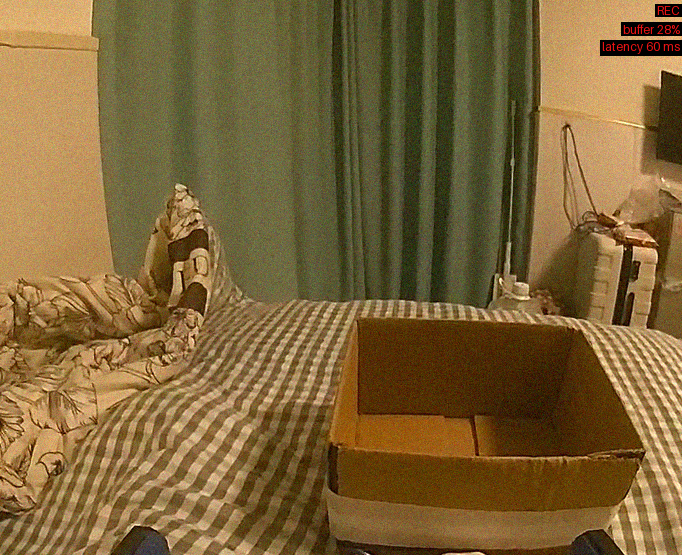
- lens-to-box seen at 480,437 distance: 1.4 ft
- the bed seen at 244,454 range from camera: 1.3 ft
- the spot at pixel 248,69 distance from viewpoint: 4.3 ft
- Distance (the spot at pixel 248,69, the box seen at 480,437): 4.1 ft
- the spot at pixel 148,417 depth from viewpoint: 1.4 ft
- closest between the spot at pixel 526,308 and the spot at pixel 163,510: The spot at pixel 163,510
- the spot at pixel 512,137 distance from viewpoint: 7.1 ft
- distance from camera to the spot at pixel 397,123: 7.4 ft
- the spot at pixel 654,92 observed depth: 6.0 ft
